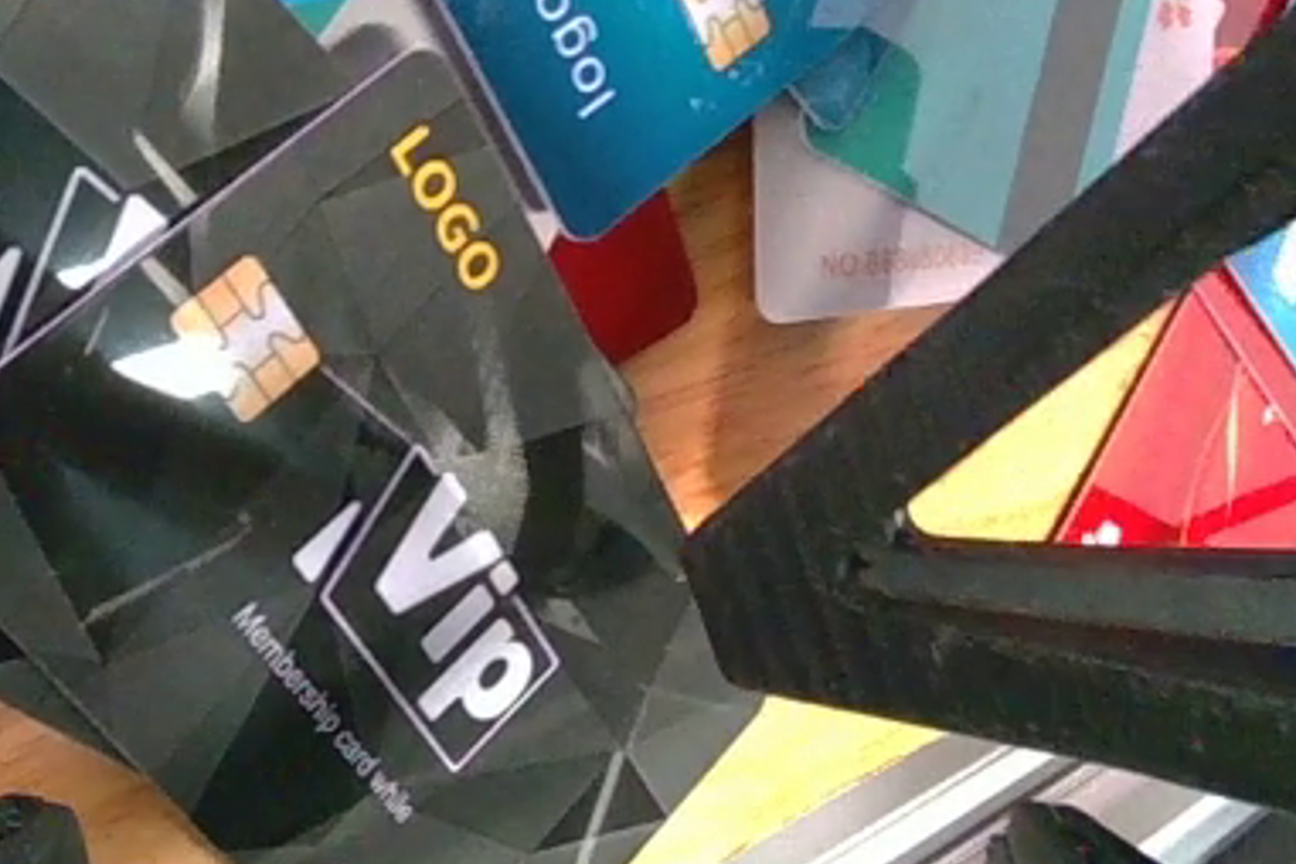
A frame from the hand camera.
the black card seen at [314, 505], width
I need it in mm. 53
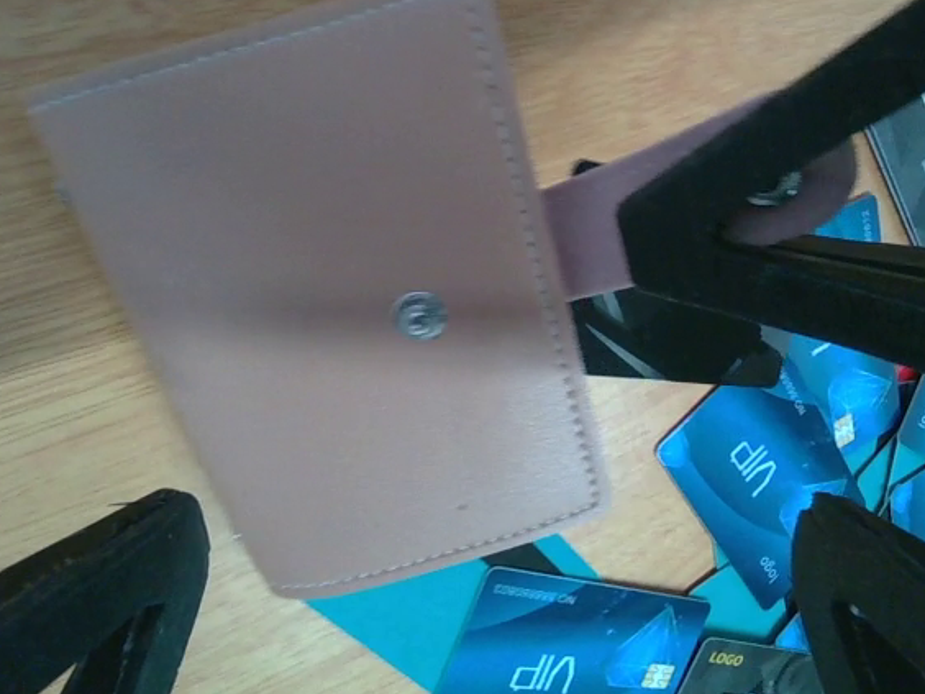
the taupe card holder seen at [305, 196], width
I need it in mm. 73
